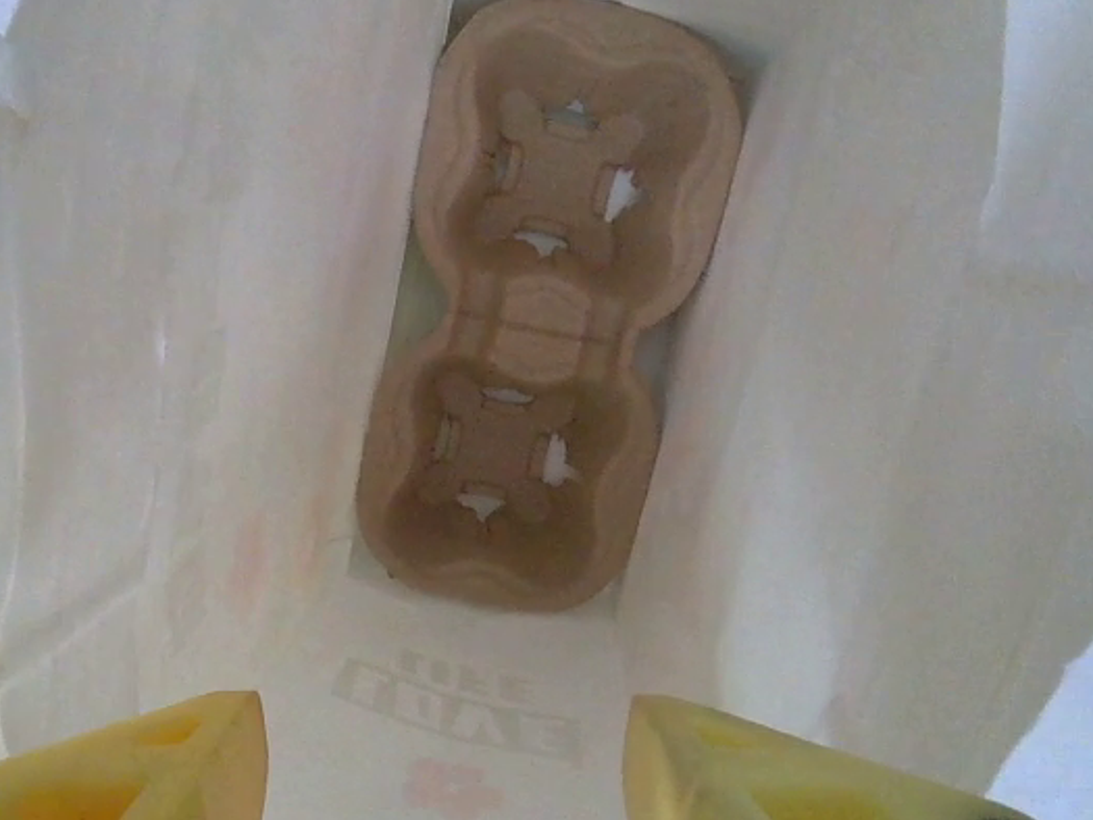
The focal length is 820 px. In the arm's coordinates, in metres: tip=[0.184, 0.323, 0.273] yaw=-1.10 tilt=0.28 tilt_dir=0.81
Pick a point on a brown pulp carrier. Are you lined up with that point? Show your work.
Brown pulp carrier: pixel (546, 296)
Spot straight below the gripper: (502, 401)
Error right in the image ≈ 0.016 m
Error up in the image ≈ 0.044 m
Image right, in the arm's axes = (cos(yaw), sin(yaw)) = (cos(-1.10), sin(-1.10)) = (0.454, -0.891)
Image up, in the arm's axes = (-sin(yaw), cos(yaw)) = (0.891, 0.454)
Move = error right * image right + error up * image up = 0.016 * (0.454, -0.891) + 0.044 * (0.891, 0.454) = (0.046, 0.006) m
Target = tip + move = (0.184, 0.323) + (0.046, 0.006) = (0.230, 0.329) m
Distance to move = sqrt(0.046^2 + 0.006^2) = 0.046 m
Lined up (within 0.02 m)? 0.046 >= 0.02, so no
